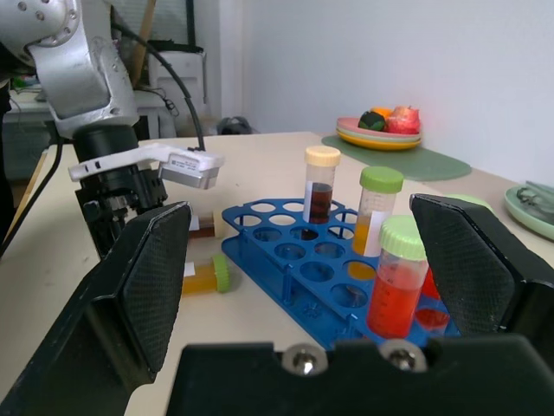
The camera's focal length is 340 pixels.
- what depth is the point at (x=287, y=221) at
In millimetres, please.
- 388 mm
- Need depth of the point at (x=303, y=236) from the camera. In millimetres, please.
- 347 mm
- Let me know the depth of the point at (x=141, y=237). In millimetres, please.
- 73 mm
